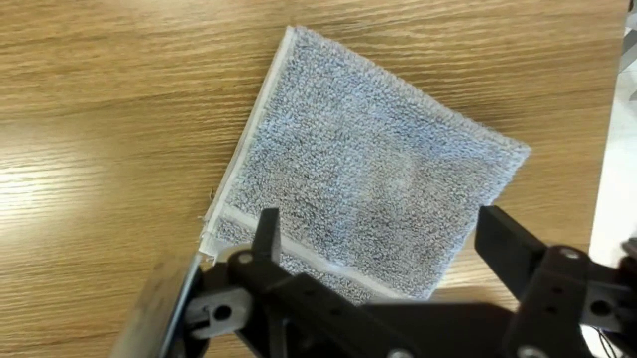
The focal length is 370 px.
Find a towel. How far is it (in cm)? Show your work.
Pixel: (376, 168)
Endpoints: (242, 135), (468, 234)
Size in the image = sqrt((468 - 242)^2 + (234 - 135)^2) = 247 px
Actual size: about 16.1 cm
Depth = focal length * actual size / size in the image = 370 * 16.1 / 247 = 24.1 cm
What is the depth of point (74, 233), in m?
0.26
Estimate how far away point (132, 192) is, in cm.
25.2
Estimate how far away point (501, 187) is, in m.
0.23
